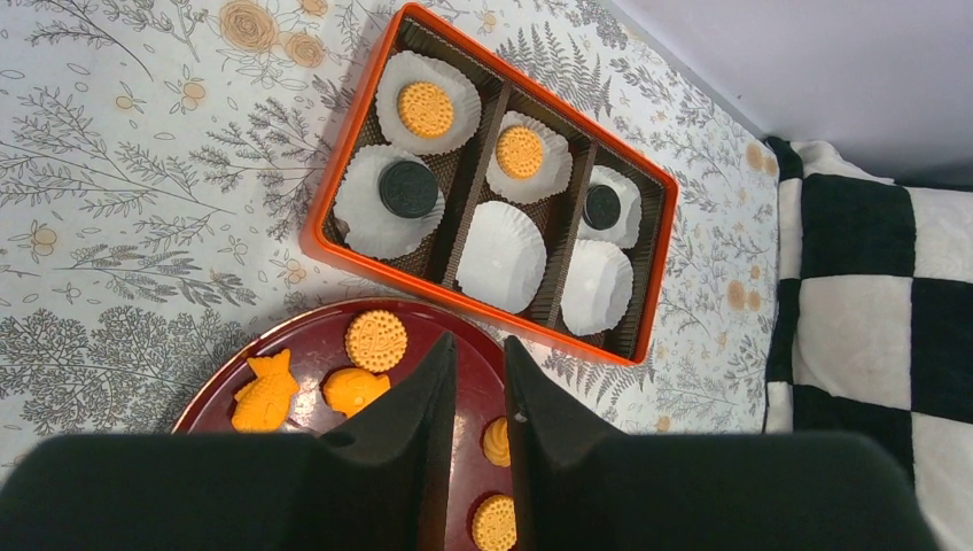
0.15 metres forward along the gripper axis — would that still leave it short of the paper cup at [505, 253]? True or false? True
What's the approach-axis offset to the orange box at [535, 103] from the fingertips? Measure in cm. Still 32.2 centimetres.
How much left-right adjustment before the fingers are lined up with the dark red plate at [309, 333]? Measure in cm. For the dark red plate at [309, 333]: 12.9 centimetres to the left.
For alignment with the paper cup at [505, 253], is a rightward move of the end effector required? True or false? True
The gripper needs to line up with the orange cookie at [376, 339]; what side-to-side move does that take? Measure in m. From here, 0.084 metres to the left.
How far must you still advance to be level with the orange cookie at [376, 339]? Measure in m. Something like 0.127 metres.
